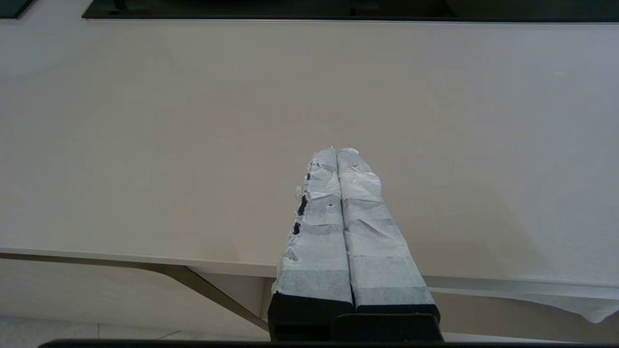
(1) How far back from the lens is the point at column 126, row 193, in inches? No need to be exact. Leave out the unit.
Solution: 9
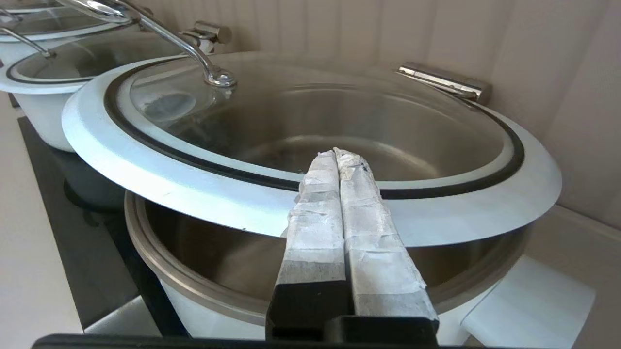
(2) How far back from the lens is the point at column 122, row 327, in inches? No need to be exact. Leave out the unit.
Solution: 10
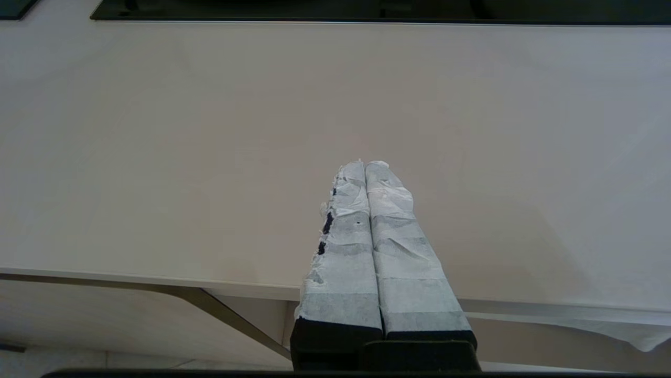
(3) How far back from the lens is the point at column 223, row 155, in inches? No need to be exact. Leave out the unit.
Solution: 11
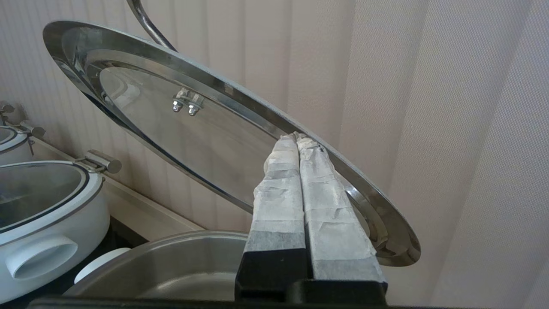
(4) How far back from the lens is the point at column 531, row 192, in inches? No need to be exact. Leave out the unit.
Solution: 10
